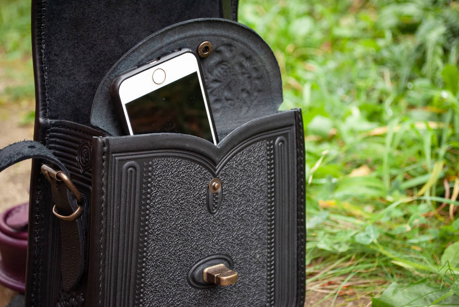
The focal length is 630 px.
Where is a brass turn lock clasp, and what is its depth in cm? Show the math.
Pixel: (219, 275)
Edge pixels: (202, 272), (237, 277)
Size in the image = √((237 − 202)² + (277 − 272)²) = 35 px
Actual size ≈ 2.4 cm
Depth = focal length × actual size / size in the image = 630 × 2.4 / 35 = 43.2 cm
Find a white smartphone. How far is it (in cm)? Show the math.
Pixel: (165, 97)
Edge pixels: (111, 87), (209, 105)
Size in the image = √((209 − 111)² + (105 − 87)²) = 100 px
Actual size ≈ 6.7 cm
Depth = focal length × actual size / size in the image = 630 × 6.7 / 100 = 42.2 cm
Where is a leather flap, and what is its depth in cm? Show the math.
Pixel: (221, 72)
Edge pixels: (102, 80), (278, 69)
Size in the image = √((278 − 102)² + (80 − 69)²) = 176 px
Actual size ≈ 12.8 cm
Depth = focal length × actual size / size in the image = 630 × 12.8 / 176 = 45.8 cm
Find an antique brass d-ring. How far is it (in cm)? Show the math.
Pixel: (71, 216)
Edge pixels: (54, 215), (82, 212)
Size in the image = √((82 − 54)² + (215 − 212)²) = 28 px
Actual size ≈ 1.8 cm
Depth = focal length × actual size / size in the image = 630 × 1.8 / 28 = 40.5 cm
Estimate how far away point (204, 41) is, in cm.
43.6
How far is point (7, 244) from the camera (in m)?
0.505
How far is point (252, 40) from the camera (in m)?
0.456
